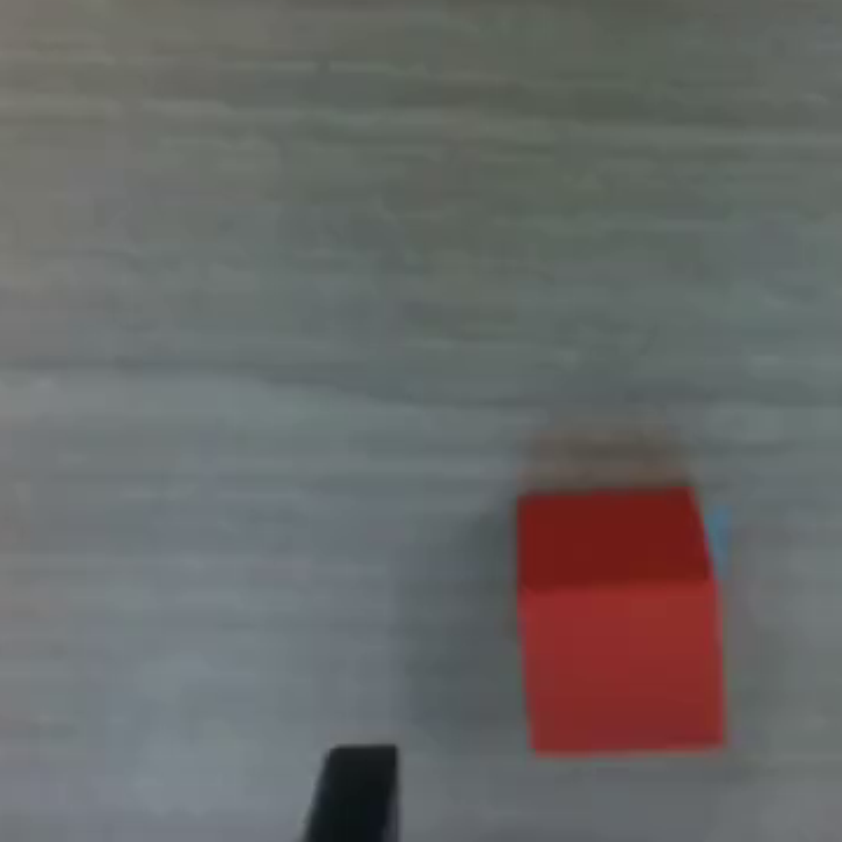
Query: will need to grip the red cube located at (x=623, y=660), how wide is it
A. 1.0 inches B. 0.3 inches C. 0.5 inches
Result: A.
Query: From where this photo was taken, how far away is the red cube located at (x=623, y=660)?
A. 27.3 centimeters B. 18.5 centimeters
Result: B.
